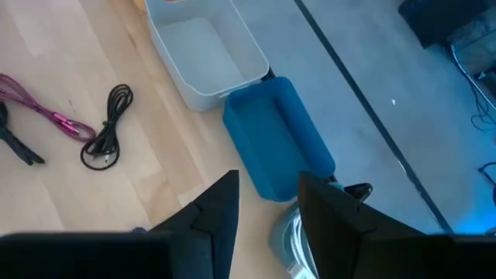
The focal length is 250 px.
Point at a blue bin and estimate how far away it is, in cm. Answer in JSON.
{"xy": [280, 139], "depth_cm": 46.6}
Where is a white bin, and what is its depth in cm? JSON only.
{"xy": [206, 50], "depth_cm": 47.1}
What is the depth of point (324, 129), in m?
1.569
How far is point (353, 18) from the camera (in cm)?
203.0
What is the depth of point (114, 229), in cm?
33.7
